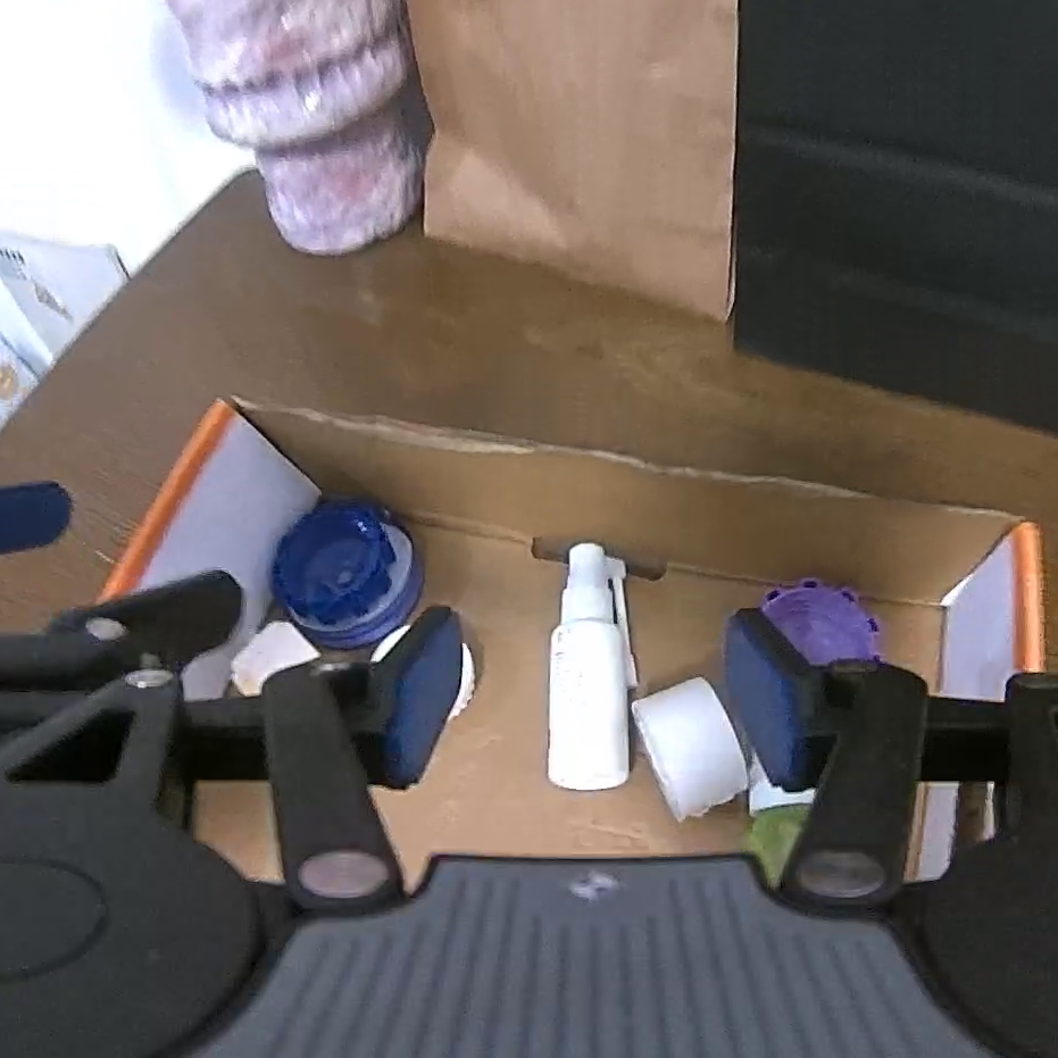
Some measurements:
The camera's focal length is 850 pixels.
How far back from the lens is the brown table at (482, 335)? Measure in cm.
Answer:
About 45.4 centimeters from the camera.
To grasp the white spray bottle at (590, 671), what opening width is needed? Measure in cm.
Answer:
3.1 centimeters
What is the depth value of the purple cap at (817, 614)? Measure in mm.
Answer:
Estimated at 303 millimeters.
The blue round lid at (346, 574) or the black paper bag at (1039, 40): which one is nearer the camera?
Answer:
Pretty sure it's the black paper bag.
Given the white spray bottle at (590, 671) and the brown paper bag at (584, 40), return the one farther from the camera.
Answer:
I think the brown paper bag.
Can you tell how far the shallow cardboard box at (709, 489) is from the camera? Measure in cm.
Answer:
29.9 centimeters, roughly.
